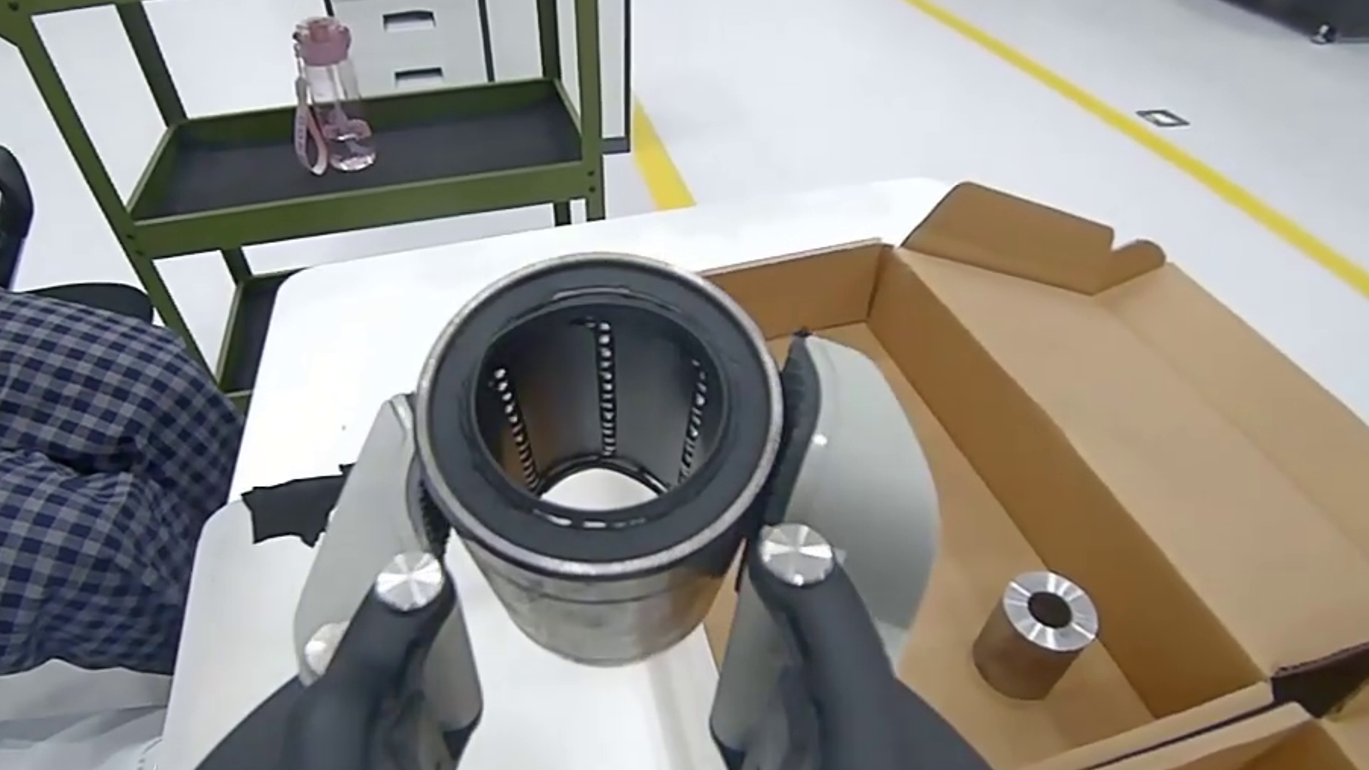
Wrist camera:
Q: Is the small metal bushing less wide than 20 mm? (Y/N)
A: N
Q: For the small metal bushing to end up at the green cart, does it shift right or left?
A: left
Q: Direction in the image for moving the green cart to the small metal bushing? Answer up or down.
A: down
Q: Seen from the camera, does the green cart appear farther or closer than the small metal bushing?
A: farther
